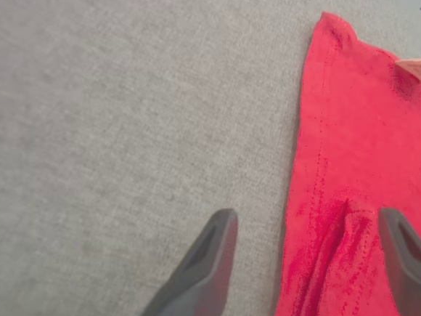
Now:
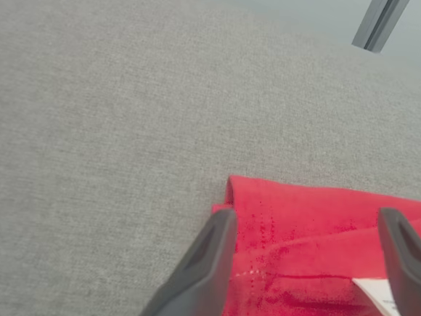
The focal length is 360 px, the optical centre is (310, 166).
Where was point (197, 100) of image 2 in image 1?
[286, 31]
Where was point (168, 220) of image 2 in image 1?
[251, 145]
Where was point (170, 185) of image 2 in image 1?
[255, 111]
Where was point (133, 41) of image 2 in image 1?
out of view
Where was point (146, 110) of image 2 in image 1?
[237, 27]
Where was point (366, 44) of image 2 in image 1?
out of view
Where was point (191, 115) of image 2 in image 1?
[280, 45]
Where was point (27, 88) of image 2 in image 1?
out of view
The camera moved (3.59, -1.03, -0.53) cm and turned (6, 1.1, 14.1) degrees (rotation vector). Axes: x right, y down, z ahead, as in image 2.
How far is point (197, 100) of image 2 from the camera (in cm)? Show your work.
Same point in image 1: (286, 31)
Lens distortion: small
Without the rotation = (286, 31) rotated by (-6, -1.1, -14.1) degrees = (253, 82)
Disparity in x = 253 - 197 = 56 px
Pixels from centre = 253 - 310 = -57 px
Depth = (focal length * move right - pixels from centre * move ahead) / disparity = (360 * 3.59 - (-57) * (-0.53)) / 56 = (1292.4 - 30.21) / 56 = 1262.19 / 56 = 22.5 cm
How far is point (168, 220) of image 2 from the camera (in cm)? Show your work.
Same point in image 1: (251, 145)
Lens distortion: small
Without the rotation = (251, 145) rotated by (-6, -1.1, -14.1) degrees = (245, 198)
Disparity in x = 245 - 168 = 77 px
Pixels from centre = 245 - 310 = -65 px
Depth = (focal length * move right - pixels from centre * move ahead) / disparity = (360 * 3.59 - (-65) * (-0.53)) / 77 = (1292.4 - 34.45) / 77 = 1257.95 / 77 = 16.3 cm
